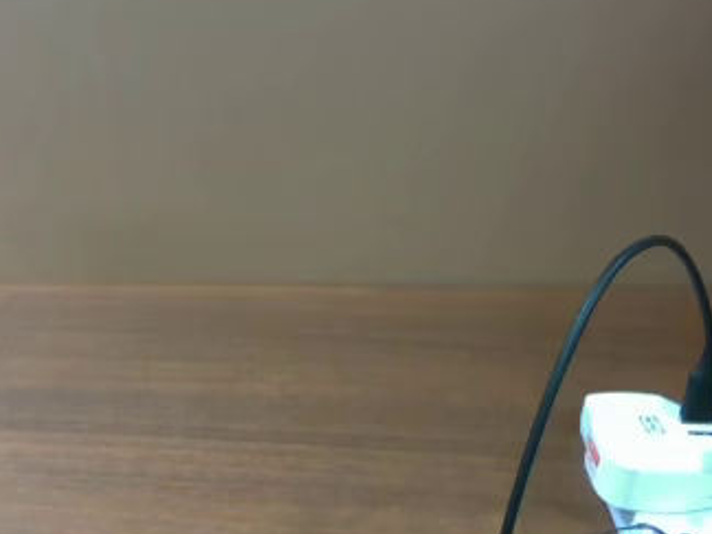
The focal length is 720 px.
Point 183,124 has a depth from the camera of 59 cm.
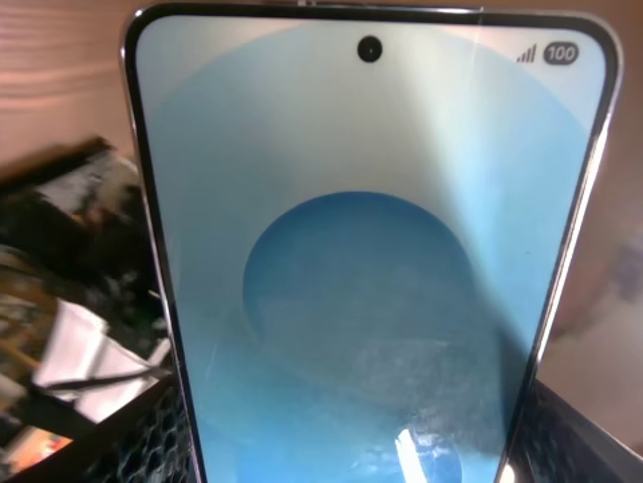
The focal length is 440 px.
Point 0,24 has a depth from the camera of 33 cm.
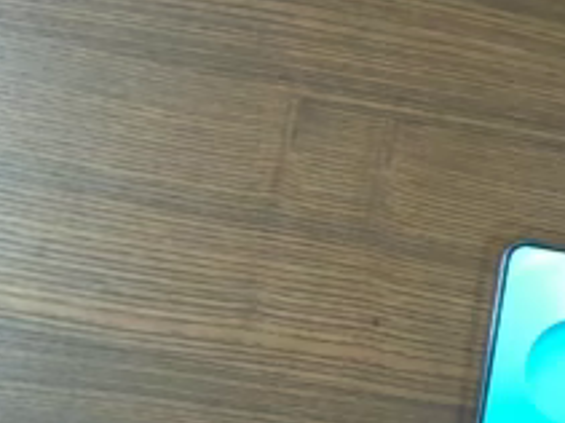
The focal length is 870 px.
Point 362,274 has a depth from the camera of 33 cm.
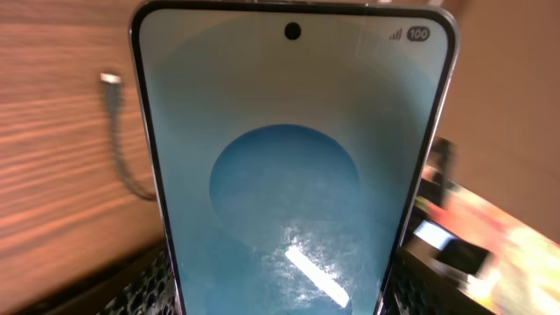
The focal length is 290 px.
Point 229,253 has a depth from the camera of 9 cm.
